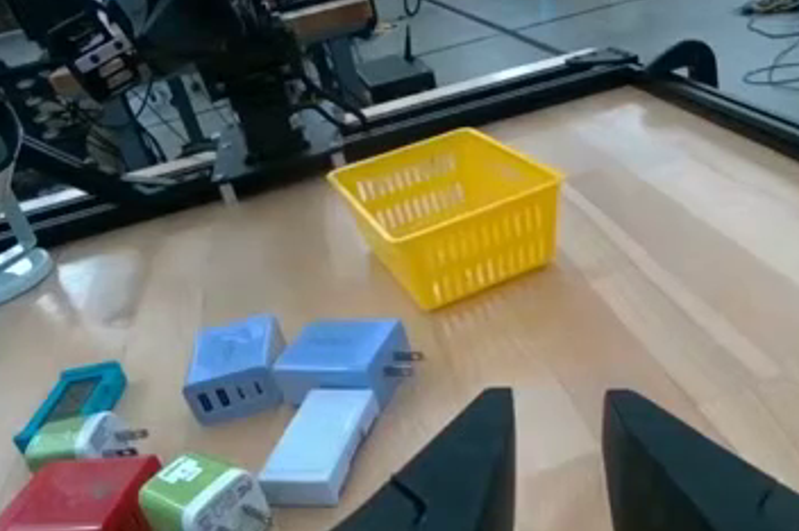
Name the side of the light blue block at (348, 355) where the red plastic block at (71, 518) is, right or left.
left

Which way would a fan aimed from the red plastic block at (71, 518) at the light blue block at (348, 355) push the air, right or left as seen by the camera?
right

If the image is read out row by row starting from the top, is the light blue block at (348, 355) reached after the red plastic block at (71, 518)?
no

